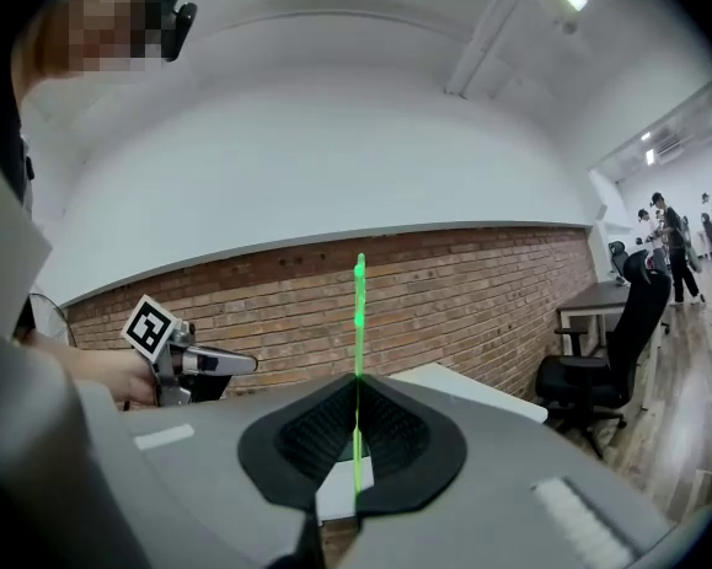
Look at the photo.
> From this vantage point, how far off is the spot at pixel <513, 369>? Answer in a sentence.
The camera depth at the spot at pixel <513, 369> is 911 mm.
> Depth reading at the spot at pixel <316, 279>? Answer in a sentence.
The camera sees the spot at pixel <316, 279> at a depth of 860 mm.
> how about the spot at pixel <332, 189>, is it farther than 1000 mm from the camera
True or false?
false
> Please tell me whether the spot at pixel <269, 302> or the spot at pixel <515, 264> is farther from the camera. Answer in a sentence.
Between the spot at pixel <269, 302> and the spot at pixel <515, 264>, the one lying at greater depth is the spot at pixel <515, 264>.
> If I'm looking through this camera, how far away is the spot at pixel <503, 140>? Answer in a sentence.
Measured from the camera, the spot at pixel <503, 140> is 1071 mm away.
